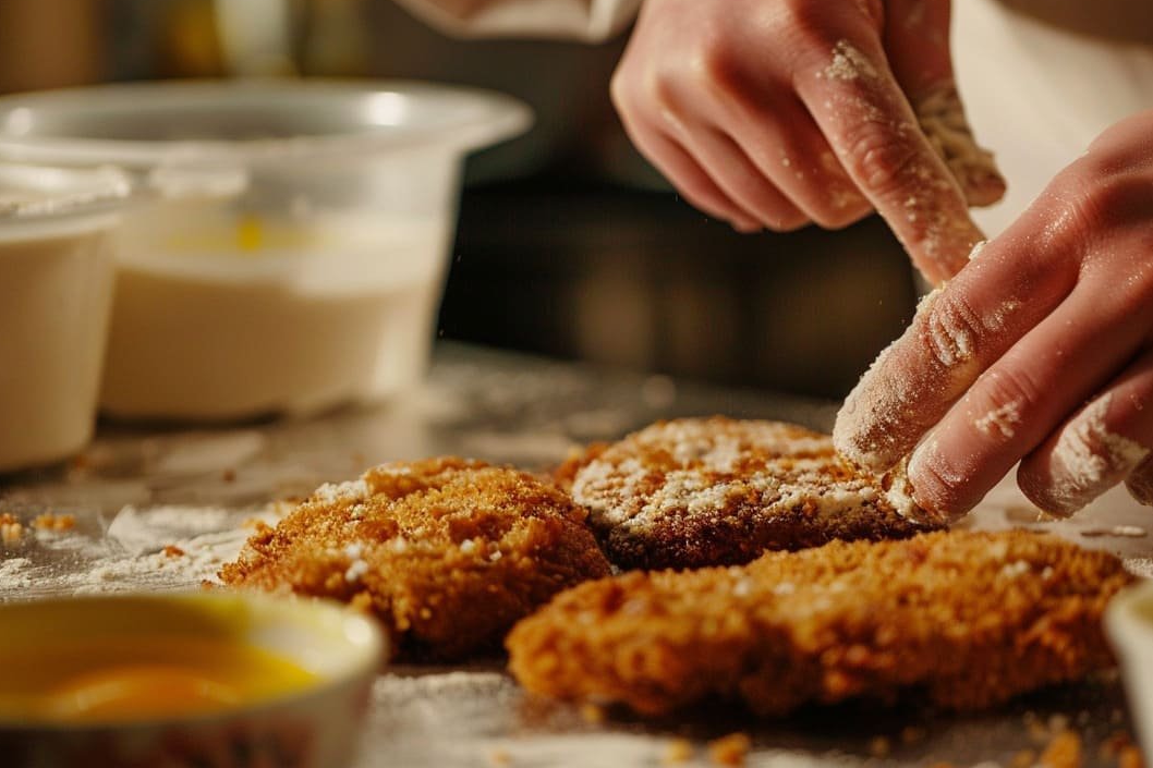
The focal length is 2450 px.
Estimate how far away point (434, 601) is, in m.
0.600
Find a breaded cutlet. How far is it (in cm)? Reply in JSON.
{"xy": [829, 628], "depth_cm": 56.3}
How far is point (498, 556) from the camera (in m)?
0.617
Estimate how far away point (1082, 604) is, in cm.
58.4
